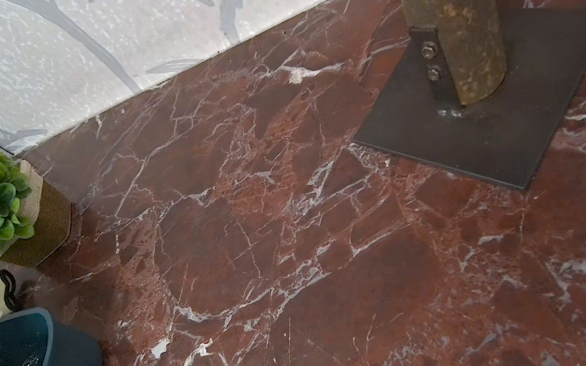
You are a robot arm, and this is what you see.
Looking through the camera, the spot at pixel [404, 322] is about 26.0 cm away.
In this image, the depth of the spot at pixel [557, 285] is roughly 22.8 cm.
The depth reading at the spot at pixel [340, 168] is 35.2 cm.
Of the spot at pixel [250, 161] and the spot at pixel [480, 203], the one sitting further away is the spot at pixel [250, 161].
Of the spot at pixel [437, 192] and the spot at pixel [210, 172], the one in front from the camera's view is the spot at pixel [437, 192].
